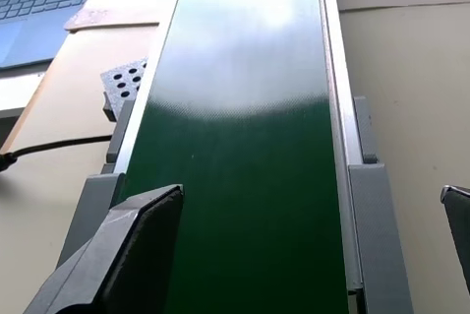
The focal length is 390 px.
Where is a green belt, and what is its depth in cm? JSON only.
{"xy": [235, 127], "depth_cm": 15.3}
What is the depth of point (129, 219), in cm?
7.3
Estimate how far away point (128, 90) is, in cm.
18.4
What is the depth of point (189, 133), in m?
0.15
